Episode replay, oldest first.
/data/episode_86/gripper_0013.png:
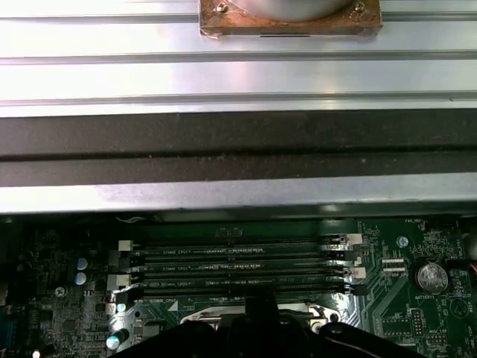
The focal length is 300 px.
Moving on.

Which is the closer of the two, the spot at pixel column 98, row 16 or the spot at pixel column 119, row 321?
The spot at pixel column 119, row 321.
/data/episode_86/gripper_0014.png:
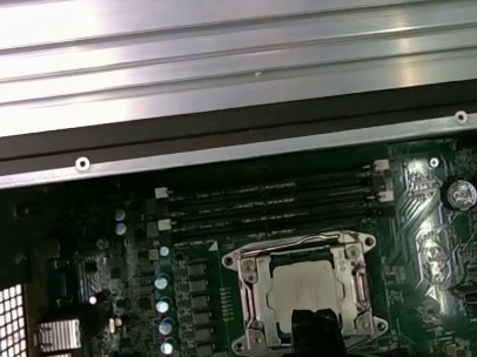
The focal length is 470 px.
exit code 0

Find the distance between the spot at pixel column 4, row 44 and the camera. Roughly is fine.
35 cm.
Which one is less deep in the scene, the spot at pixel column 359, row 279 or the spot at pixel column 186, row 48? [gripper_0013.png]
The spot at pixel column 359, row 279.
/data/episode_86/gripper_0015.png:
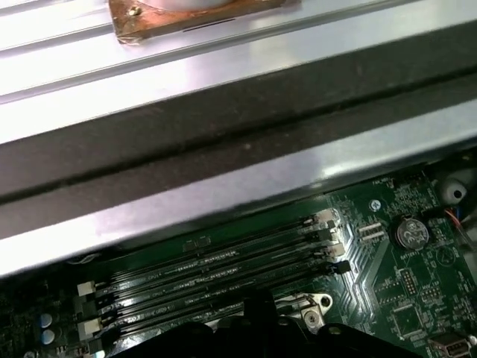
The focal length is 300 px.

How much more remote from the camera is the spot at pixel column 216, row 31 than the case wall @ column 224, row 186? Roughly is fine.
20 cm.
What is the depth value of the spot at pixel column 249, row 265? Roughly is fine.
18 cm.
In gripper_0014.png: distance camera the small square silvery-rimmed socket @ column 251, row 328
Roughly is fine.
31 cm.
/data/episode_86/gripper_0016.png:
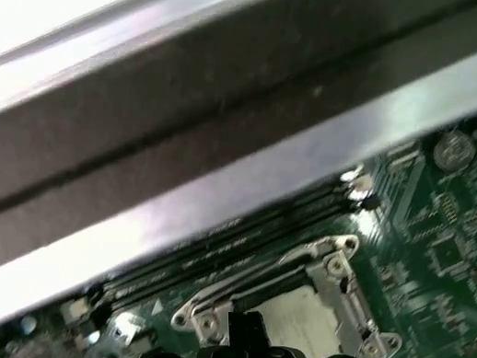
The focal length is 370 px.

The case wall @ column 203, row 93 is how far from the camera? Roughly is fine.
3 cm.
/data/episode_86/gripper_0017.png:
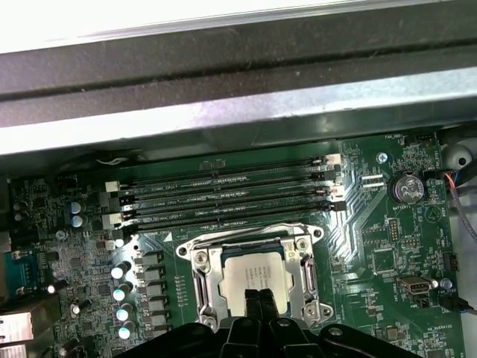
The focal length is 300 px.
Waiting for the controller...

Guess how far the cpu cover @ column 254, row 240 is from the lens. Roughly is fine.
20 cm.
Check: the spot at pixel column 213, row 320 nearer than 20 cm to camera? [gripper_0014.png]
No.
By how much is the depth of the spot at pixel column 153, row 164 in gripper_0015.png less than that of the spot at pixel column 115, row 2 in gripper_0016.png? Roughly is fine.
16 cm.
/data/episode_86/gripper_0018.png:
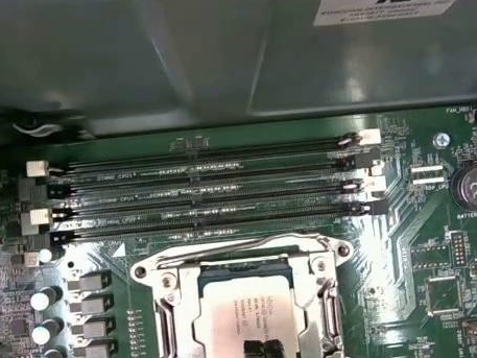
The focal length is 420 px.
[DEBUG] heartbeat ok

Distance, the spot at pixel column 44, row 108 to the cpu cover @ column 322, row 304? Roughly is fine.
14 cm.
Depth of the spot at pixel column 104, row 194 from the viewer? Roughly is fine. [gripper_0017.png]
20 cm.
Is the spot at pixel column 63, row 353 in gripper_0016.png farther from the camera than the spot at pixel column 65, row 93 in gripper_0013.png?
No.
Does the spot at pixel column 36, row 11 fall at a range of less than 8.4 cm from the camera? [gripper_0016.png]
No.
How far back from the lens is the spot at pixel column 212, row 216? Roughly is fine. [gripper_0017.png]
20 cm.
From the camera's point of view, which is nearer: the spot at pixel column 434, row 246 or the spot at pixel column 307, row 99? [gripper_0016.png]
The spot at pixel column 307, row 99.
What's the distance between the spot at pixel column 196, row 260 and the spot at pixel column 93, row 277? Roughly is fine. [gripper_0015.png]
6 cm.
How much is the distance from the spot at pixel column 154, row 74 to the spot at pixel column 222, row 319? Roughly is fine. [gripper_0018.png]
11 cm.
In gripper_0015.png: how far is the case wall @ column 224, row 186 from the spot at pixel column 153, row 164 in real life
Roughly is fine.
1 cm.
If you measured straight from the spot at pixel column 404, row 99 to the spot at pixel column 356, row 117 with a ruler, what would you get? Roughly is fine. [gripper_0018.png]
2 cm.
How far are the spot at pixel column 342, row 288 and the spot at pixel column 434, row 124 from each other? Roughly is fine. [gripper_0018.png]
9 cm.
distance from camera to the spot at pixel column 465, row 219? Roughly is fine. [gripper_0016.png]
19 cm.
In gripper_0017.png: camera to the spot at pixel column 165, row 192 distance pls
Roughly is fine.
20 cm.
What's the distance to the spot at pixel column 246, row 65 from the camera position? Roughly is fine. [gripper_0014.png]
34 cm.
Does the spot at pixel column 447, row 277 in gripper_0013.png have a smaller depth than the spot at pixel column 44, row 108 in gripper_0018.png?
No.
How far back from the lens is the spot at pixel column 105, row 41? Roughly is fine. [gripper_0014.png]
35 cm.
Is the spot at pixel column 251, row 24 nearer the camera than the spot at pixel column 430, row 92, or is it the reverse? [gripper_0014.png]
The spot at pixel column 430, row 92.
